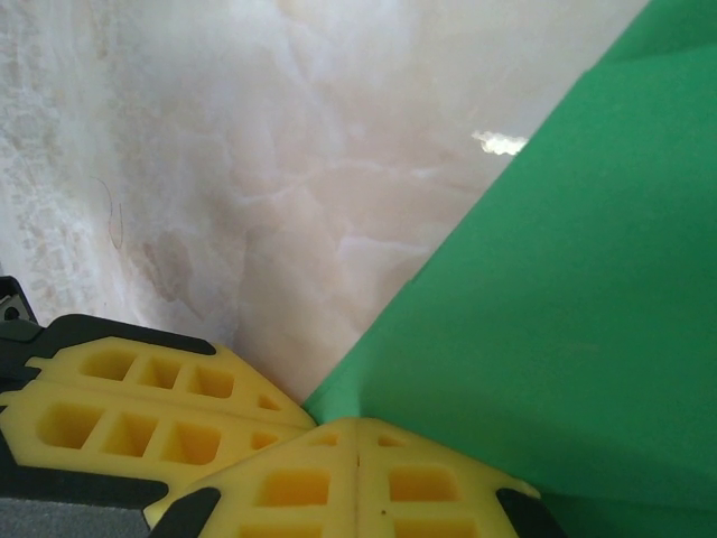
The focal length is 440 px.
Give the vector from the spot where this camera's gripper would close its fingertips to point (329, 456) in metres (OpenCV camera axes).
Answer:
(-0.005, -0.005, -0.020)

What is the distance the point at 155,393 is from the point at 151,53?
92mm

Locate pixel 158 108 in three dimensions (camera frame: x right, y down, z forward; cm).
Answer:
(-5.8, -4.8, 12.7)

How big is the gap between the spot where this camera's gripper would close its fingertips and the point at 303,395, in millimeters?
21

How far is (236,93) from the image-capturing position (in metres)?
0.10

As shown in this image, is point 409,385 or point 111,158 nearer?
point 409,385

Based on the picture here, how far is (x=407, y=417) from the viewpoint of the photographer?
0.08 meters

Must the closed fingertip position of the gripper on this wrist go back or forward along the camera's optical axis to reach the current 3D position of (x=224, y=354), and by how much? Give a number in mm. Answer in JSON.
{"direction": "forward", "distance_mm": 21}

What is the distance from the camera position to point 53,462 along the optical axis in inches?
2.98

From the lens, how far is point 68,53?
169 millimetres

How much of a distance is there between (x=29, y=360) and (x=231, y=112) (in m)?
0.07

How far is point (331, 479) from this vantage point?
0.07 m

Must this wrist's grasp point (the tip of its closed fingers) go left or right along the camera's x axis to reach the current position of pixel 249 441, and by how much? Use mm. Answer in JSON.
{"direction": "left", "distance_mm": 23}

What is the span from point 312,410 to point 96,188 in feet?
0.48

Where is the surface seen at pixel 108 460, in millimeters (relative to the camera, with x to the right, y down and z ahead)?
(-45, 34, 79)

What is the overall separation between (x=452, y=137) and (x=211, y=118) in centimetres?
6.9

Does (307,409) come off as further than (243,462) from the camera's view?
Yes

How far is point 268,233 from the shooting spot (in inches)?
4.02

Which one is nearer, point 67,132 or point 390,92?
point 390,92

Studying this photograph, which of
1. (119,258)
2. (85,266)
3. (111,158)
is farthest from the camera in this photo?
(85,266)

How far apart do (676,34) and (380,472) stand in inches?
2.59

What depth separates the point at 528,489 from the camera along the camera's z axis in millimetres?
63

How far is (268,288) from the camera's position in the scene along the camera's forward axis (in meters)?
0.11

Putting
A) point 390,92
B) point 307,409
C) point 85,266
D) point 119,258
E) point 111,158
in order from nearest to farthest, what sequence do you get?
point 390,92, point 307,409, point 111,158, point 119,258, point 85,266

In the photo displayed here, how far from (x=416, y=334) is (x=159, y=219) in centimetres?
10.6

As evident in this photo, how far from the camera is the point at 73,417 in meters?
0.09

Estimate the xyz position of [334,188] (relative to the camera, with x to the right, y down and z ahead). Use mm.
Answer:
(-5, -16, 83)
